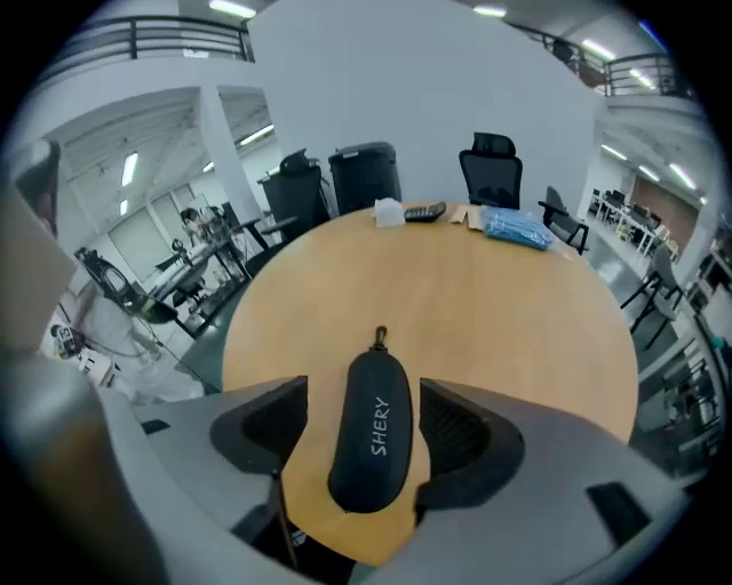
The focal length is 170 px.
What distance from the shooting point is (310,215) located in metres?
1.024

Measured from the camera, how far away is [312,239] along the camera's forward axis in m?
0.544

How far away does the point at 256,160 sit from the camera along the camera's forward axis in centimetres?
324.0

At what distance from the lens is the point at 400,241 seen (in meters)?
0.443

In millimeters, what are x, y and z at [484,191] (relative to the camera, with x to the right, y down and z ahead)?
(797, -689, 932)

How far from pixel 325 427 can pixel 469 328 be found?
0.766ft

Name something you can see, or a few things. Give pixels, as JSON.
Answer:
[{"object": "case", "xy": [373, 427]}]

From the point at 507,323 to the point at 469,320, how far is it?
2.45 inches

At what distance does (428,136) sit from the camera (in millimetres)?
1293

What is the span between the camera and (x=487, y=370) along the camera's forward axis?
18.2cm

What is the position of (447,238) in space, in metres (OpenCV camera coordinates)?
(0.219, -0.148, 0.428)

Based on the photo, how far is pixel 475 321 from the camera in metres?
0.237

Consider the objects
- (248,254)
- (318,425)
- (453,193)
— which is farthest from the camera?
(248,254)

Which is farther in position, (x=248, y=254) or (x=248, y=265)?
(x=248, y=254)

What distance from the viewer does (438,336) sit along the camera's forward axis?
23.2 cm

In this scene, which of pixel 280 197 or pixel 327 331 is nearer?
pixel 327 331

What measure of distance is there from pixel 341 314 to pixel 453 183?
200.8 cm

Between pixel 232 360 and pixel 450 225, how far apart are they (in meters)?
0.636
